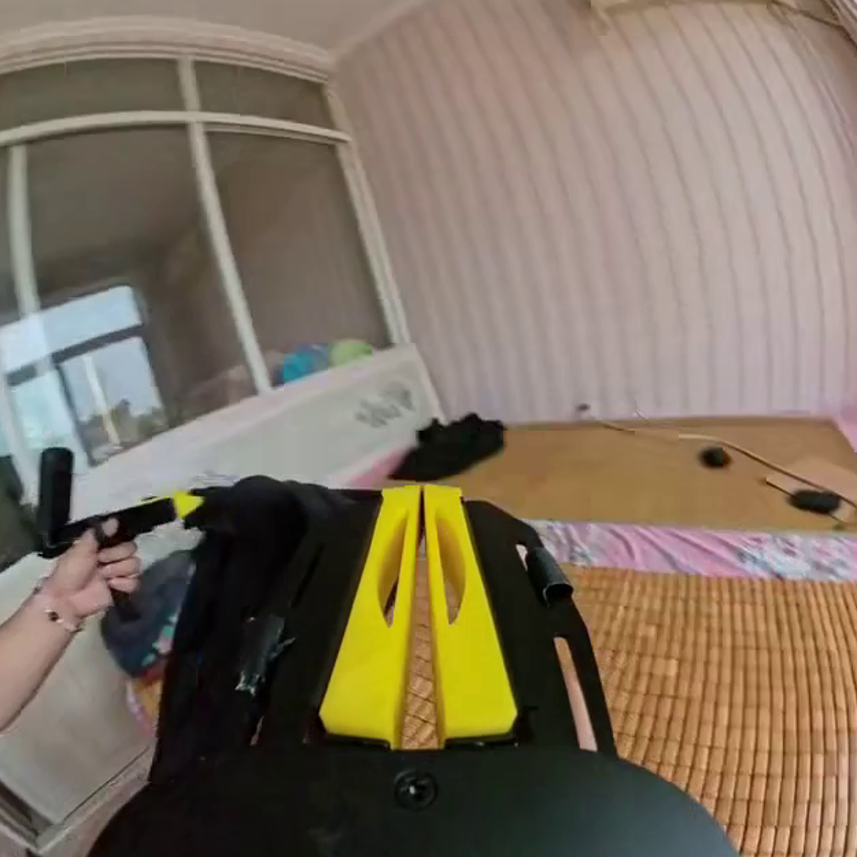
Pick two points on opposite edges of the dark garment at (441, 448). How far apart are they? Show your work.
Real size ≈ 44.9 cm
Edges: (405, 457), (504, 435)
Apparent size = √((504 − 405)² + (457 − 435)²) = 101 px
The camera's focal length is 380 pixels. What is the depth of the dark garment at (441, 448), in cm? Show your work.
Depth = focal length × real size ÷ apparent size = 380 × 44.9 ÷ 101 = 168.9 cm
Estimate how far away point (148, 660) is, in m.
0.749
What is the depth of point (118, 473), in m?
0.995
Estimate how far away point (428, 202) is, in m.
1.513
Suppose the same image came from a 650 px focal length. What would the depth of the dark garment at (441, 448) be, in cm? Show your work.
Depth = focal length × real size ÷ apparent size = 650 × 44.9 ÷ 101 = 289.0 cm
